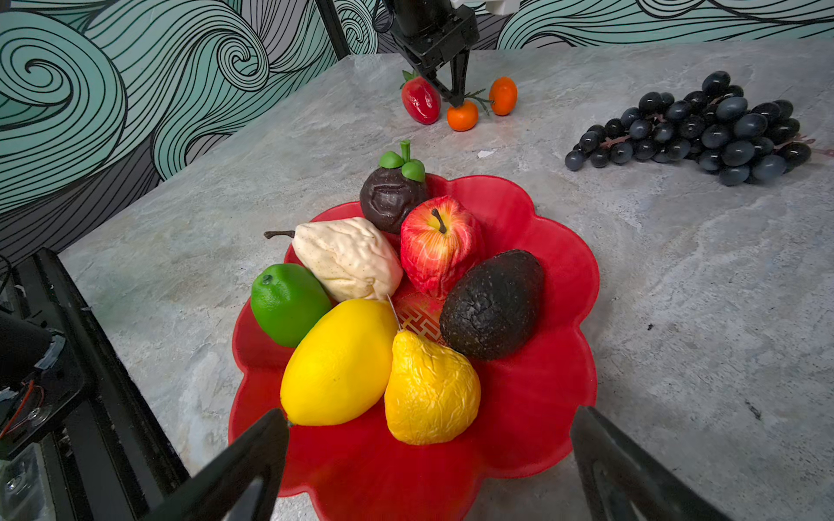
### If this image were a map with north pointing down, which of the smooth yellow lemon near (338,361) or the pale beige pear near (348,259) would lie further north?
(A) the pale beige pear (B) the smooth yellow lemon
B

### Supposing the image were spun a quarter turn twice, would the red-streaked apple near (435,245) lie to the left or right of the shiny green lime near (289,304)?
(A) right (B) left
B

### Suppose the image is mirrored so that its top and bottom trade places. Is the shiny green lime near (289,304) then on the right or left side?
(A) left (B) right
A

